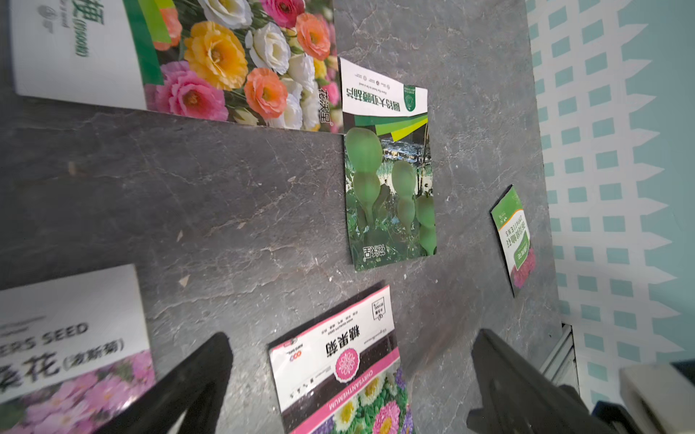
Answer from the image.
If the pink-banded packet located at column 76, row 357 tows the green packet located at column 389, row 193 behind it, which way is the pair heading in the image, left or right?
left
Suppose the image is cut in two down the middle and only the right piece is saved. Is the pink-banded packet located at column 76, row 357 in the saved piece?
no
If the picture were mirrored top-to-bottom, would the pink-banded packet located at column 76, row 357 then sit nearer the bottom edge than the green packet located at column 389, row 193?
no
